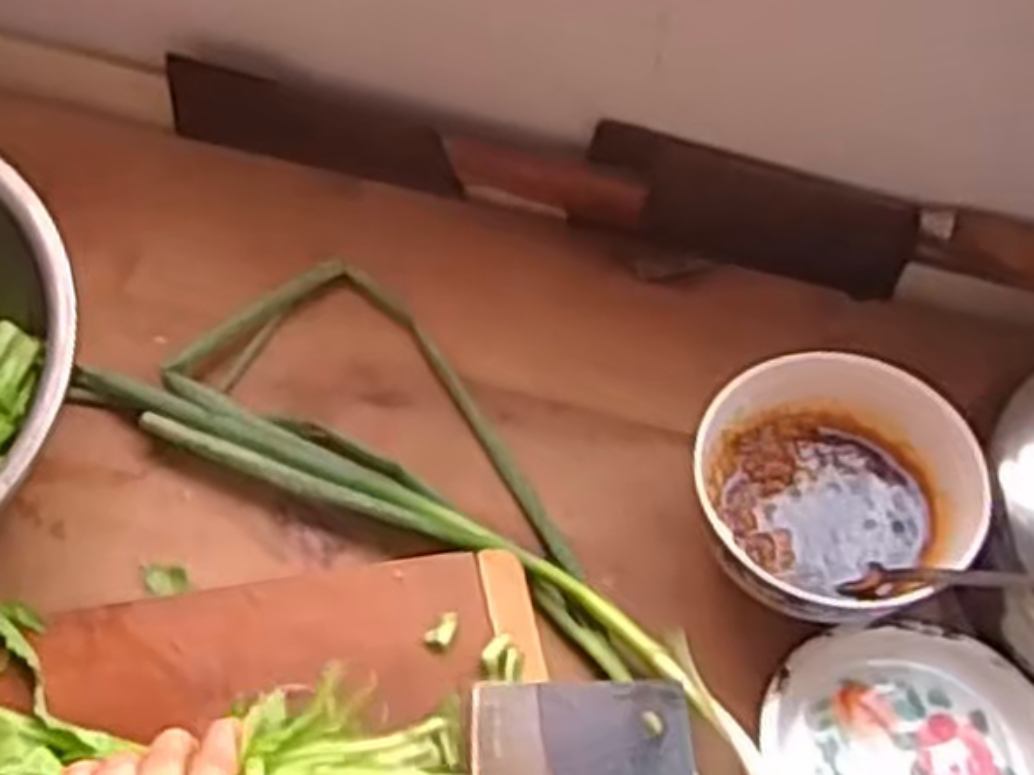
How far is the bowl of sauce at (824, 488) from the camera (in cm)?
66.7
